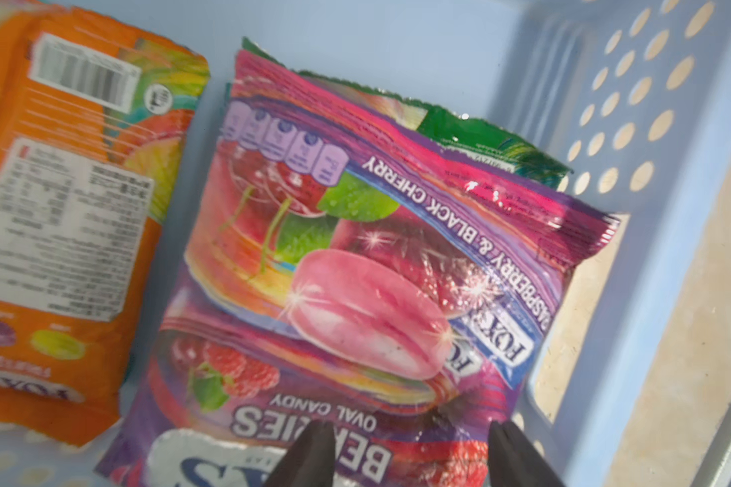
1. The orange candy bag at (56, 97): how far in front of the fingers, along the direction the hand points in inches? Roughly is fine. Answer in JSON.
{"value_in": 3}
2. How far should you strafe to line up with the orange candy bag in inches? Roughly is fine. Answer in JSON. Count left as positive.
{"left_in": 5}
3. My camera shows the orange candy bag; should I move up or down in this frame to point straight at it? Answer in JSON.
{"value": "up"}
